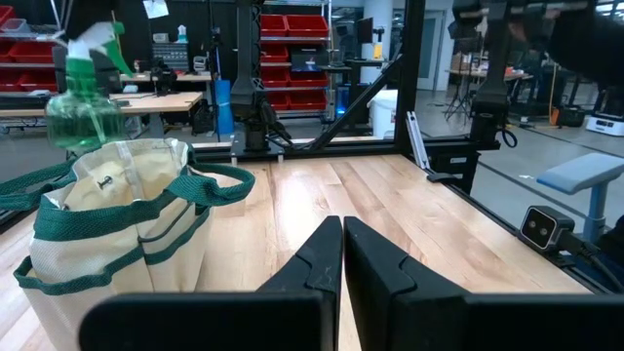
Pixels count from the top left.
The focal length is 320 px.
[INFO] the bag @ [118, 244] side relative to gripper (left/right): Left
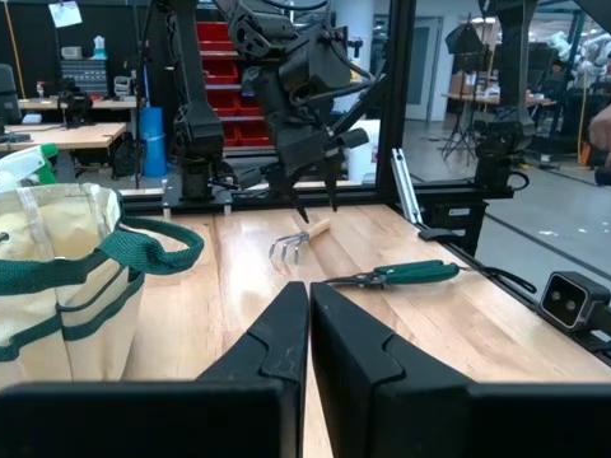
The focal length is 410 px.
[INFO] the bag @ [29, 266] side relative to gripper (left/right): Left
